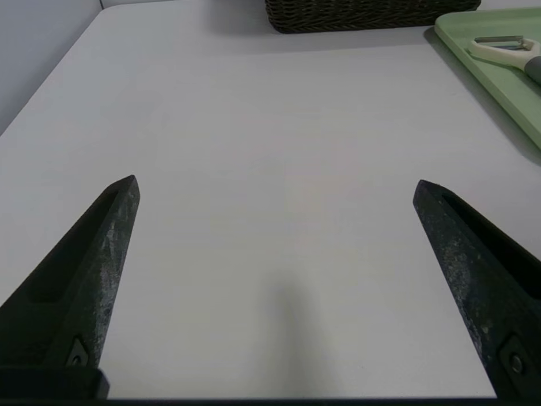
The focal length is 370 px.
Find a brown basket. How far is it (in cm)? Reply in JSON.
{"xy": [305, 11], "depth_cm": 41.1}
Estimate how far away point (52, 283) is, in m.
0.077
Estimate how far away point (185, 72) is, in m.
0.383
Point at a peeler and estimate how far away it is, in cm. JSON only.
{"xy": [512, 50], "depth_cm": 36.1}
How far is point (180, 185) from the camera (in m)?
0.260
